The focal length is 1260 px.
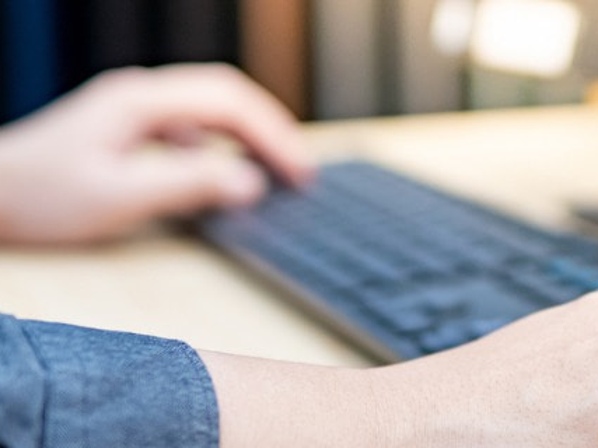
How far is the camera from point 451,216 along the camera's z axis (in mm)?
725

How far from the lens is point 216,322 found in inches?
25.1

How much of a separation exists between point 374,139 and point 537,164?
0.57 ft

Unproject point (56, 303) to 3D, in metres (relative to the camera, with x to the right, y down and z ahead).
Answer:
(-0.13, 0.04, 0.68)

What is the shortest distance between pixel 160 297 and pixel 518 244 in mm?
193

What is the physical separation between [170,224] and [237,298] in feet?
0.62

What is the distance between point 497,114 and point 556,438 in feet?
2.58

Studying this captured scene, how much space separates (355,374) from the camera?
1.46ft

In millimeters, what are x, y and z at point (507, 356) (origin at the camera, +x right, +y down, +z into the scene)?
(73, 47, 440)

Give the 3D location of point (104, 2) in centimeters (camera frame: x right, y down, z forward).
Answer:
(-19, -22, 128)

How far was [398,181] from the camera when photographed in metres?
0.83

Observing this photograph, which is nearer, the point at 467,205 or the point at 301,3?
the point at 467,205

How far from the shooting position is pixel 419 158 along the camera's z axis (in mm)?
998

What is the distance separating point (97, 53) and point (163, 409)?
941 millimetres

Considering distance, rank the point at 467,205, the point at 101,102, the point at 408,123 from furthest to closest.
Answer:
the point at 408,123, the point at 101,102, the point at 467,205

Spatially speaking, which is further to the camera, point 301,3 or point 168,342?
point 301,3

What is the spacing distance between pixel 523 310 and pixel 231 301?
184mm

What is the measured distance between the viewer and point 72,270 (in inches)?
29.4

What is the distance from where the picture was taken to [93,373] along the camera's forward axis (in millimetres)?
399

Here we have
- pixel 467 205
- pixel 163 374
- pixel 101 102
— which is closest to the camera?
pixel 163 374

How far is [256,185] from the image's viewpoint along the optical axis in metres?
0.84

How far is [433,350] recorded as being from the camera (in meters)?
0.51
